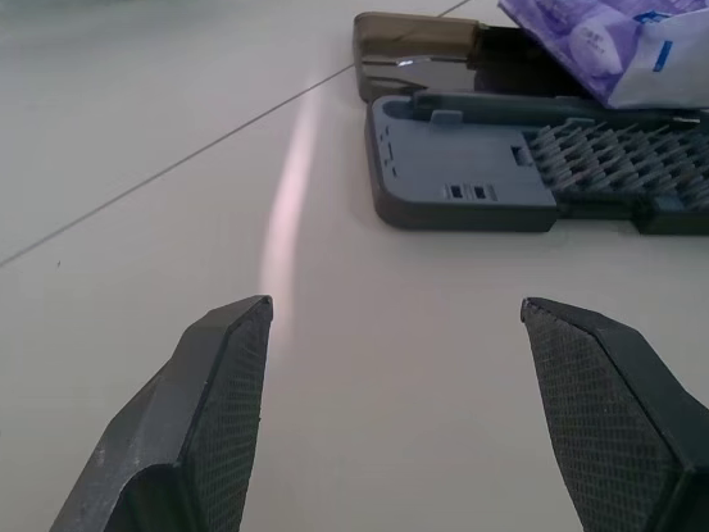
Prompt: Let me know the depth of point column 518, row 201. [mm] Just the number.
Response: 220

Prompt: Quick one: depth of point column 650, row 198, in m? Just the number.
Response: 0.232

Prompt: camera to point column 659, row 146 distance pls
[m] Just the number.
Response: 0.251

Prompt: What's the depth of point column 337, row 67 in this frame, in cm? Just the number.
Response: 31.8

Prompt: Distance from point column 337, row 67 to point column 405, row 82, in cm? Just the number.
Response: 5.0

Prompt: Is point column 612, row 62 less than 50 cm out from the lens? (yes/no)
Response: Yes

